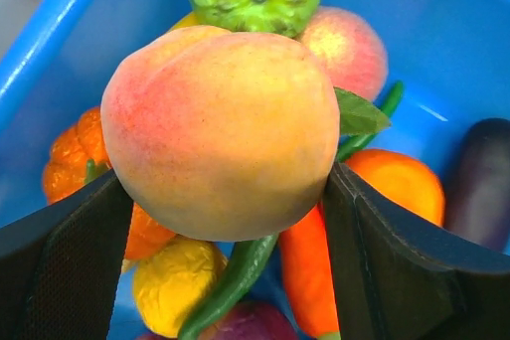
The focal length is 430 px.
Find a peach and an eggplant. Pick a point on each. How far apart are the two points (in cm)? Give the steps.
Peach: at (220, 108), depth ≈ 10.8 cm
Eggplant: at (486, 182), depth ≈ 26.0 cm
Difference across the image ≈ 15.7 cm
Depth difference = 26.0 − 10.8 = 15.2 cm
Total distance = √(difference across the image² + depth difference²) = √(15.7² + 15.2²) = 21.9 cm
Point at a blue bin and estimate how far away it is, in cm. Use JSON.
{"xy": [507, 51], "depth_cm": 22.7}
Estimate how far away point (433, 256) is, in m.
0.070
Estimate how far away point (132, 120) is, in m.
0.111
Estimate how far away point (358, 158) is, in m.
0.259
